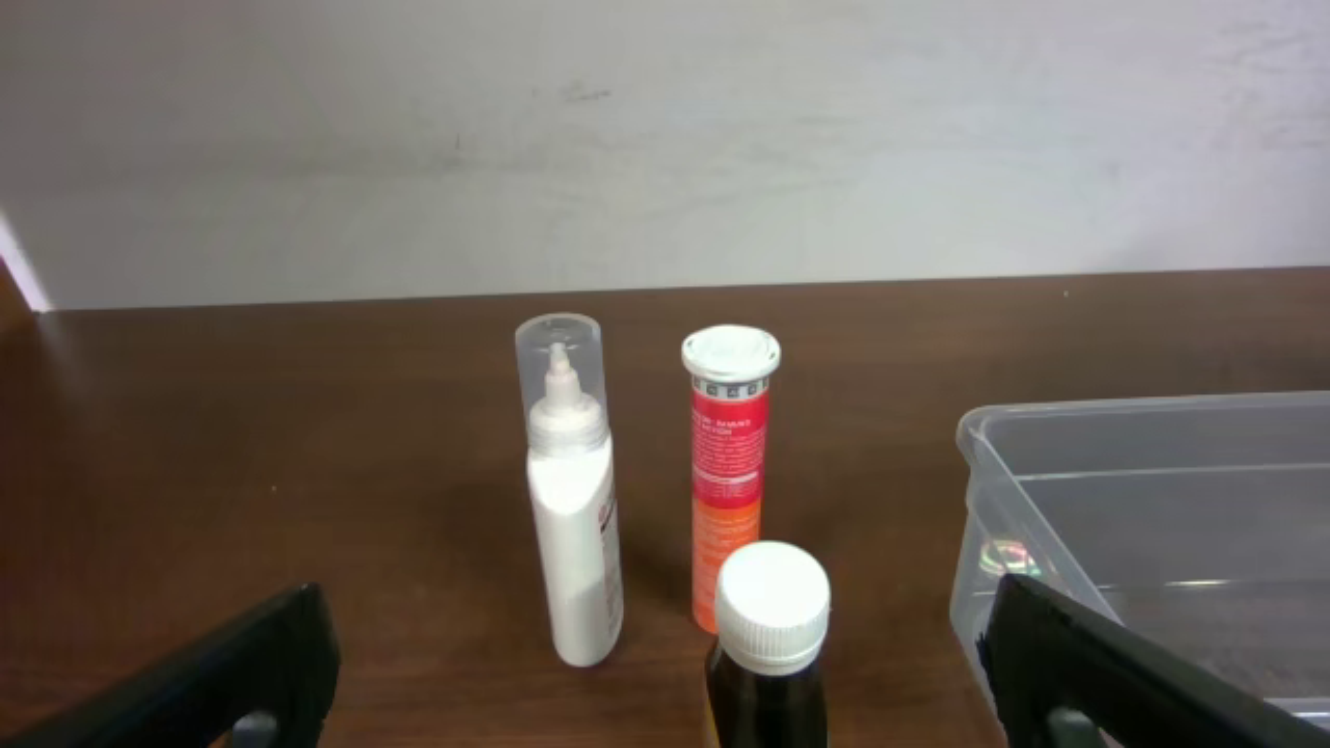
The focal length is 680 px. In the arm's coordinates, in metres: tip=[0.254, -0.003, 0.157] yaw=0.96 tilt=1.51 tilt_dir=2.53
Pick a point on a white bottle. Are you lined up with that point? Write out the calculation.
White bottle: pixel (570, 456)
Spot straight below the gripper: below the picture
Error right in the picture ~ -0.036 m
Error up in the picture ~ 0.131 m
Picture right, in the arm's axes = (cos(yaw), sin(yaw)) = (cos(0.96), sin(0.96)) = (0.574, 0.819)
Picture up, in the arm's axes = (-sin(yaw), cos(yaw)) = (-0.819, 0.574)
Move = error right * picture right + error up * picture up = -0.036 * (0.574, 0.819) + 0.131 * (-0.819, 0.574) = (-0.128, 0.046) m
Target = tip + move = (0.254, -0.003) + (-0.128, 0.046) = (0.126, 0.043) m
Length of the move = sqrt((-0.128)**2 + 0.046**2) = 0.136 m
Lined up (within 0.02 m)? 0.136 >= 0.02, so no
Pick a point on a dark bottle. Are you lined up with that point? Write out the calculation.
Dark bottle: pixel (774, 591)
Spot straight below the gripper: below the picture
Error right in the picture ~ 0.027 m
Error up in the picture ~ 0.059 m
Picture right, in the arm's axes = (cos(yaw), sin(yaw)) = (cos(0.96), sin(0.96)) = (0.574, 0.819)
Picture up, in the arm's axes = (-sin(yaw), cos(yaw)) = (-0.819, 0.574)
Move = error right * picture right + error up * picture up = 0.027 * (0.574, 0.819) + 0.059 * (-0.819, 0.574) = (-0.033, 0.056) m
Target = tip + move = (0.254, -0.003) + (-0.033, 0.056) = (0.221, 0.053) m
Length of the move = sqrt((-0.033)**2 + 0.056**2) = 0.065 m
Lined up (within 0.02 m)? 0.065 >= 0.02, so no
